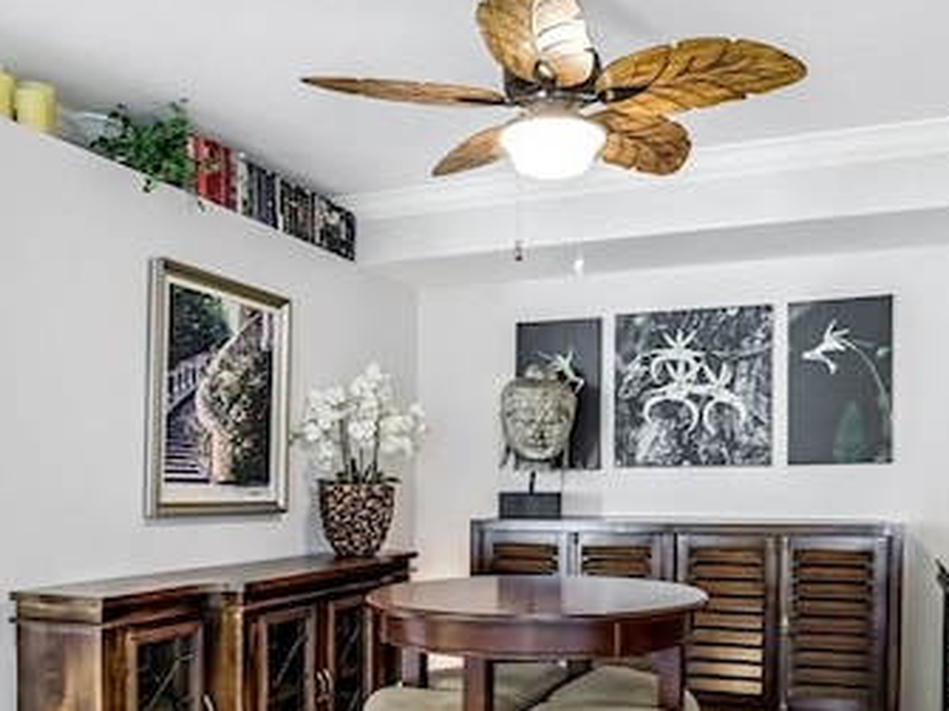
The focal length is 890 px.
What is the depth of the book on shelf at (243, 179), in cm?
365.4
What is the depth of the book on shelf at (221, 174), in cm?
353.5
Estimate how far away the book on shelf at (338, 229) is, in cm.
422.5
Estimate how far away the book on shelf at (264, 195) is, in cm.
378.5
